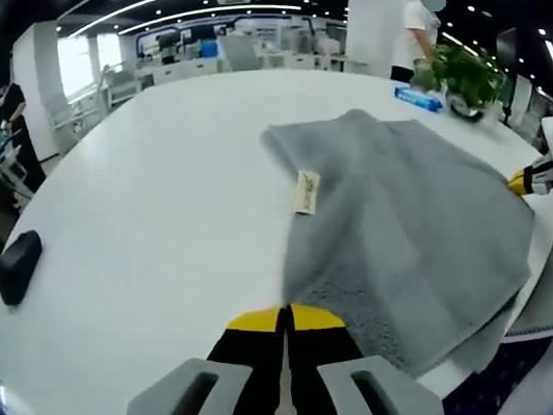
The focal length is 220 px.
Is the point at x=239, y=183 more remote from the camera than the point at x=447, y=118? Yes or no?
no
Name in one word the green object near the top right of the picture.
plant
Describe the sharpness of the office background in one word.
blurry
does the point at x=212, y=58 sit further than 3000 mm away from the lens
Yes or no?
no
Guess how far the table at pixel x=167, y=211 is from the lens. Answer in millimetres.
approx. 183 mm
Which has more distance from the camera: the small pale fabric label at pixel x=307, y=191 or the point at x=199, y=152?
the point at x=199, y=152
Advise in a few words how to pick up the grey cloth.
pinch an edge and lift gently
